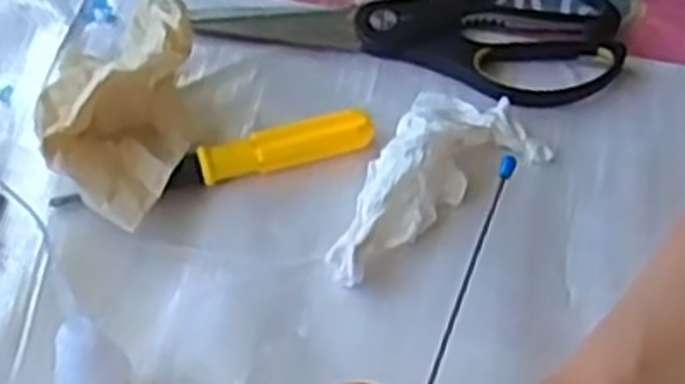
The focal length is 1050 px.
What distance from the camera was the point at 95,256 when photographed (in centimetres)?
45.6

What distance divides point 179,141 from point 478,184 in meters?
0.138

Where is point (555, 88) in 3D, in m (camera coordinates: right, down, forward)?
(0.106, -0.052, 0.522)

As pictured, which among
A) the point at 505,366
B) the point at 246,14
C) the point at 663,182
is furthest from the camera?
the point at 246,14

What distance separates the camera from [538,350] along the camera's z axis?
17.20 inches

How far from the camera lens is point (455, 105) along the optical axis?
0.509 meters

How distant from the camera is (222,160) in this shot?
1.563 ft

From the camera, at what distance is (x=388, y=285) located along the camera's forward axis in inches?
17.73

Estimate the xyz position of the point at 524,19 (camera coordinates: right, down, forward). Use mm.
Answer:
(95, -90, 546)

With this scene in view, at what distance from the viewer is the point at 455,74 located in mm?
529

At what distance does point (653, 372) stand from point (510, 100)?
0.177 meters

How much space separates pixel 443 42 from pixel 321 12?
0.066 m

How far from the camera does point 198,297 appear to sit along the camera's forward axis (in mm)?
450

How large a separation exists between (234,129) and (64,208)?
0.090 meters

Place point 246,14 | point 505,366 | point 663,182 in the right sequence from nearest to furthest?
1. point 505,366
2. point 663,182
3. point 246,14

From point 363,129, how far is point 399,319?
96mm

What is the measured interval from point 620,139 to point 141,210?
23.1cm

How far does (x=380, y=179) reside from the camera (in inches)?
17.96

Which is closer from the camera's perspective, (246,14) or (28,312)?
(28,312)

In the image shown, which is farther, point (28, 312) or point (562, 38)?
point (562, 38)

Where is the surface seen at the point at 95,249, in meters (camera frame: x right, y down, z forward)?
(-0.107, 0.025, 0.458)

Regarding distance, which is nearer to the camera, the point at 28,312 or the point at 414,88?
the point at 28,312

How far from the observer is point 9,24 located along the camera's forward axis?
0.538 meters
